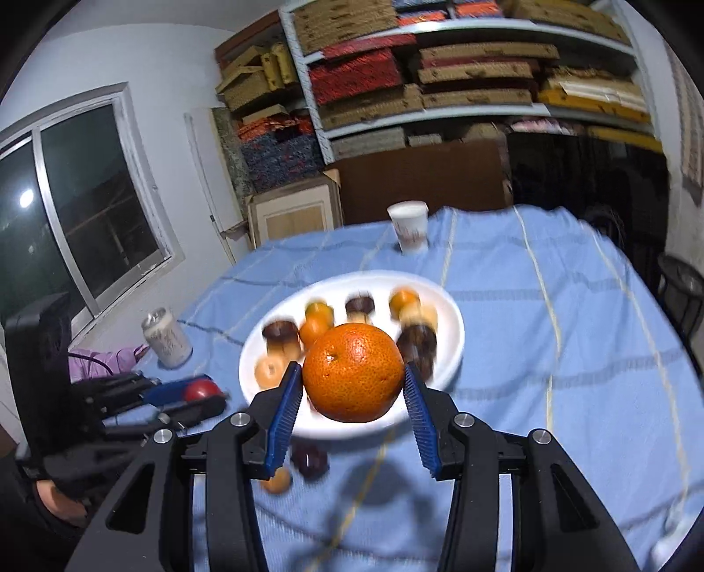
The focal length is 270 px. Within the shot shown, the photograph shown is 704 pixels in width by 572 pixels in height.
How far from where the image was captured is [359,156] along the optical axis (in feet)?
4.11

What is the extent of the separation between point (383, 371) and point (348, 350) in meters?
0.02

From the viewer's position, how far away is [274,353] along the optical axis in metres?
0.29

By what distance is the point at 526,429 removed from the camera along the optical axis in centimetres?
17.7

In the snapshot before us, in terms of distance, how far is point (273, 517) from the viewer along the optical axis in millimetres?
168

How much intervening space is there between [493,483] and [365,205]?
4.622 ft

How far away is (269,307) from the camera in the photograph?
46.3cm

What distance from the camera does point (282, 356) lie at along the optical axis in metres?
0.28

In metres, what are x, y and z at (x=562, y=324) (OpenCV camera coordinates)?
(0.238, 0.027, 0.241)

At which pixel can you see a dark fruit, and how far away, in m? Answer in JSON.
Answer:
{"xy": [310, 460], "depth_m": 0.192}

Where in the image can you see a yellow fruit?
(278, 481)

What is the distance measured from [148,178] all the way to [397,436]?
5.132ft

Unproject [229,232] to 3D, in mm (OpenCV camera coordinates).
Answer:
(-783, -423, 1548)

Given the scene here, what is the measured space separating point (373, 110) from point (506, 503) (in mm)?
1431

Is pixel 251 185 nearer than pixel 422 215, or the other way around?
pixel 422 215

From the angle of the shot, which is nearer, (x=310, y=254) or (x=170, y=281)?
(x=310, y=254)

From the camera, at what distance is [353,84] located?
37.78 inches

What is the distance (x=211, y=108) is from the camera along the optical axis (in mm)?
1213

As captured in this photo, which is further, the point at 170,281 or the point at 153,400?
the point at 170,281
